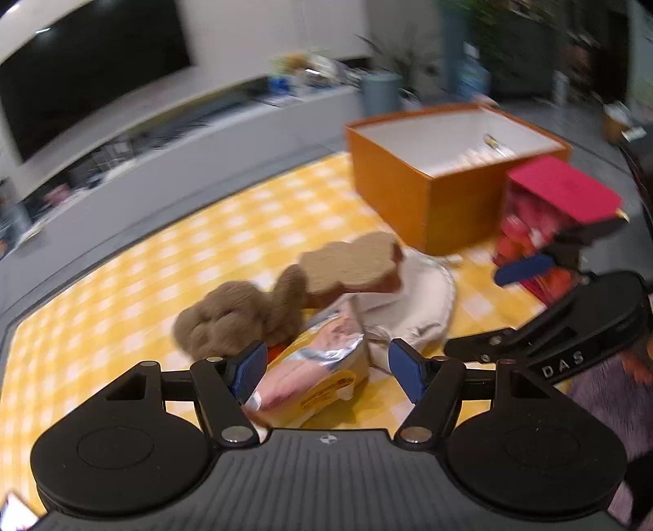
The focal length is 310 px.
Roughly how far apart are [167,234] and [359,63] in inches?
76.28

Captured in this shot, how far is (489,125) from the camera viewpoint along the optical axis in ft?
1.536

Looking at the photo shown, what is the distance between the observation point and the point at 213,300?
0.619 feet

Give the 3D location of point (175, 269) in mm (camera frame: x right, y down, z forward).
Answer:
(-223, -5, 408)

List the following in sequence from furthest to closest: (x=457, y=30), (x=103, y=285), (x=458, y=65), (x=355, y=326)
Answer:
(x=458, y=65), (x=457, y=30), (x=103, y=285), (x=355, y=326)

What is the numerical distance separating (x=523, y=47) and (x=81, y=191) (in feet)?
11.826

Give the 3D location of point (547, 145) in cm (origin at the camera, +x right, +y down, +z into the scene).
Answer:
(35.2, -20.5, 36.2)

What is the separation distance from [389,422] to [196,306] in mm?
173

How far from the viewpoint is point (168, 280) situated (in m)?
0.395

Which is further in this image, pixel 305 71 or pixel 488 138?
pixel 305 71

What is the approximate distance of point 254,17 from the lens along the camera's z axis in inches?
50.09

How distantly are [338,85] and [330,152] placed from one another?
0.521 metres

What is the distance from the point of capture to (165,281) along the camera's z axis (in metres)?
0.395

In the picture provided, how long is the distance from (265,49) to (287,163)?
764 millimetres

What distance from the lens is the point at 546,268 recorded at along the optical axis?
0.186 m

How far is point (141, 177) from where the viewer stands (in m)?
1.352

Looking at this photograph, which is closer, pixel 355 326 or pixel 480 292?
pixel 355 326

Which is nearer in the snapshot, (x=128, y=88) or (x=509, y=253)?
(x=509, y=253)

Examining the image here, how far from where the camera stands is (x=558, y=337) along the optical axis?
11.1 cm

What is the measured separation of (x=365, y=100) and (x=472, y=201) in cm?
160.2

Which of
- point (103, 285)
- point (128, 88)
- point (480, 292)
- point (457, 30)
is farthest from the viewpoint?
point (457, 30)

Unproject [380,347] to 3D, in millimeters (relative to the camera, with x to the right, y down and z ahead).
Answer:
(46, 65, 260)

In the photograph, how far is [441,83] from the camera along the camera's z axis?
6.878 ft
